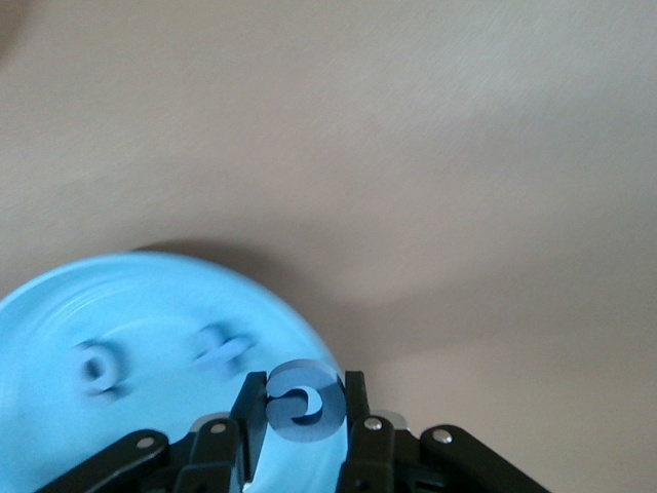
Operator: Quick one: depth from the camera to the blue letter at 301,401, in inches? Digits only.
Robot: 5.9
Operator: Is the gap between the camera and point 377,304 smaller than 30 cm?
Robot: Yes
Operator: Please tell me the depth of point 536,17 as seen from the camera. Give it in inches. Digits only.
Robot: 7.2
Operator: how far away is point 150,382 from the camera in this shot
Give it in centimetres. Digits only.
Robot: 21.1
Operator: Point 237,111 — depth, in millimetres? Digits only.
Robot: 191
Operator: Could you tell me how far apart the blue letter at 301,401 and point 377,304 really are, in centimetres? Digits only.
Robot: 7.6
